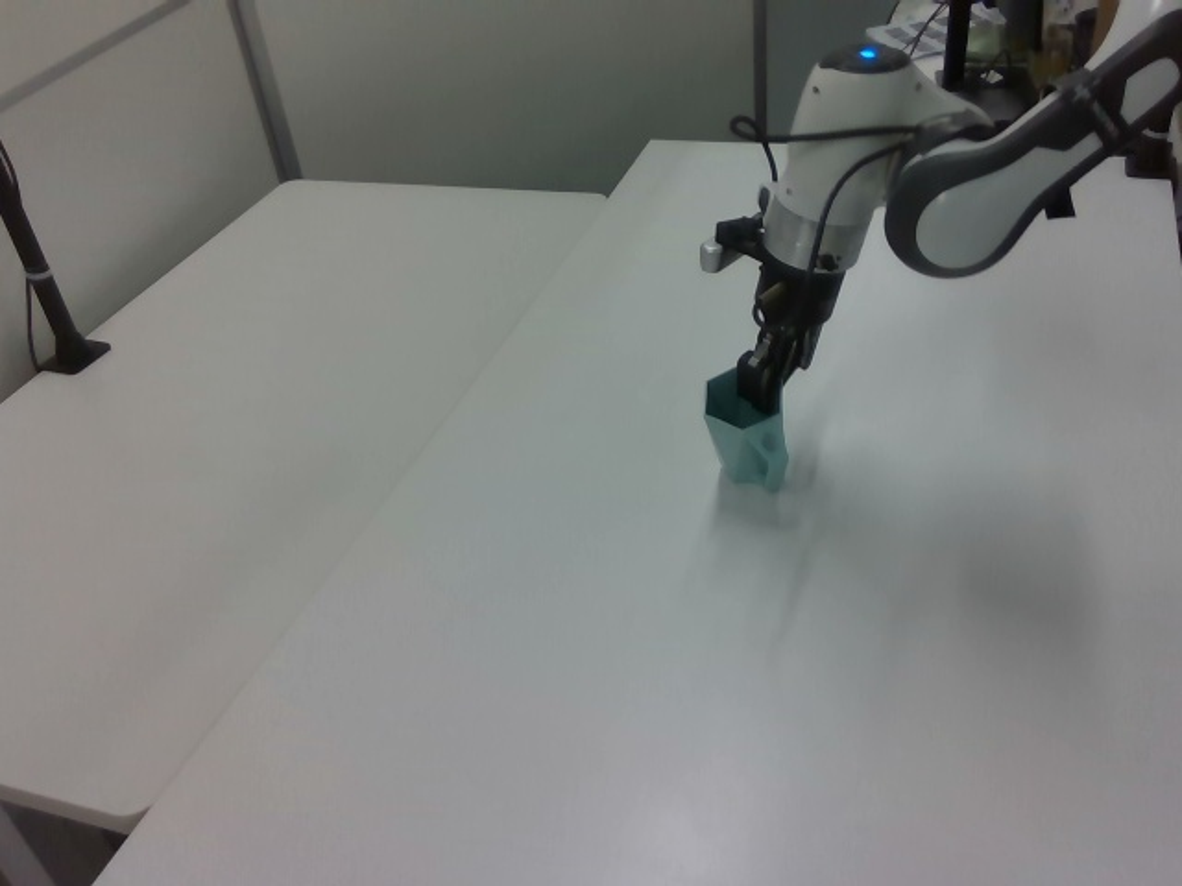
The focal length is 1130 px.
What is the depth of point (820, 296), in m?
1.003
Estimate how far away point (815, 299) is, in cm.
100.5
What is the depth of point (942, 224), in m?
0.843
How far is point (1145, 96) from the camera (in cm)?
79.6
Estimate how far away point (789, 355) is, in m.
1.057
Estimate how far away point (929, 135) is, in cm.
89.1
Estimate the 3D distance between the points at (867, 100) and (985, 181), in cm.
12.0
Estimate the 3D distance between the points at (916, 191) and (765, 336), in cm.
22.6
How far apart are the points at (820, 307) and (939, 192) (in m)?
0.192
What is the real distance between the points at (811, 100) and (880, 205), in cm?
11.4
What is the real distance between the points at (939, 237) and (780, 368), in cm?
25.2
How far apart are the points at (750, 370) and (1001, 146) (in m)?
0.311
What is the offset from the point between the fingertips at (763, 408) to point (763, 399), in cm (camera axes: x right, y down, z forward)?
-0.4, -0.8, -2.4
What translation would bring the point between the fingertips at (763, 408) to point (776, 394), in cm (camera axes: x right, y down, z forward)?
0.9, -1.4, -2.6
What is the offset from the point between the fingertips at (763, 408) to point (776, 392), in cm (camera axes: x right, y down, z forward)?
0.8, -1.5, -2.8
